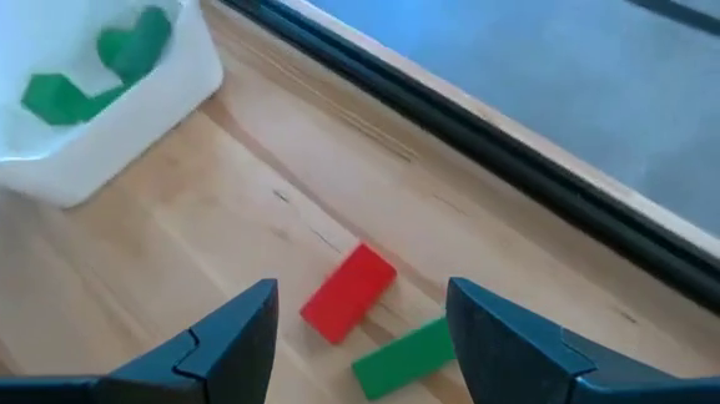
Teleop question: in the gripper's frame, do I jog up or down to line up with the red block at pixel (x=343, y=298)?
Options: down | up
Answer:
down
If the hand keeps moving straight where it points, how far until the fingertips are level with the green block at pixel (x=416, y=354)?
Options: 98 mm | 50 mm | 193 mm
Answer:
98 mm
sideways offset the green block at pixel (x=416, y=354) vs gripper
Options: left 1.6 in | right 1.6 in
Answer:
right 1.6 in
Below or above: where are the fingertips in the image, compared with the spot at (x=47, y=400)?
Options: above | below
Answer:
above
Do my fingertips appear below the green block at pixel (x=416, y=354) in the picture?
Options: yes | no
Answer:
no
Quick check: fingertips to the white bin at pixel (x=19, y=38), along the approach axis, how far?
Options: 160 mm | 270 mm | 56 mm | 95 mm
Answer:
270 mm
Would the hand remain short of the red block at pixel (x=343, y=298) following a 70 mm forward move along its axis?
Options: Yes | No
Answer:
Yes
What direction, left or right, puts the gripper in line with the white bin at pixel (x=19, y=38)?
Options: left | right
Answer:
left
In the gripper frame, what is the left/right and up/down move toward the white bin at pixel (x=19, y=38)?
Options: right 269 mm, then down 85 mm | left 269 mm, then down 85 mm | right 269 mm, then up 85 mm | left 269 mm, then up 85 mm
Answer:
left 269 mm, then up 85 mm
